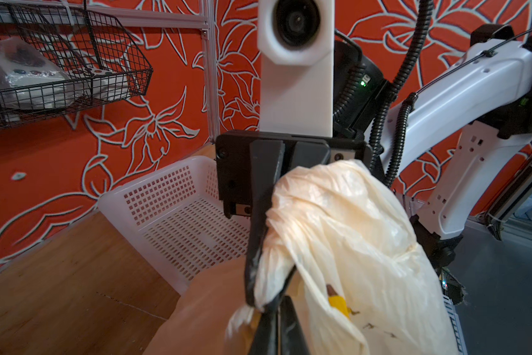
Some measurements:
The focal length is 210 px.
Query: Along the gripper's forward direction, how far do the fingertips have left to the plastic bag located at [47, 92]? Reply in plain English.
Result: Counting only the direction the gripper points, the plastic bag located at [47, 92] is ahead of the jaw tips by 25.9 cm.
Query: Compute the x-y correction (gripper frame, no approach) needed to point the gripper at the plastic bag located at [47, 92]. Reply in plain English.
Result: To center the plastic bag located at [47, 92] on the tool axis, the gripper moves 32.0 cm to the left and 6.1 cm up.
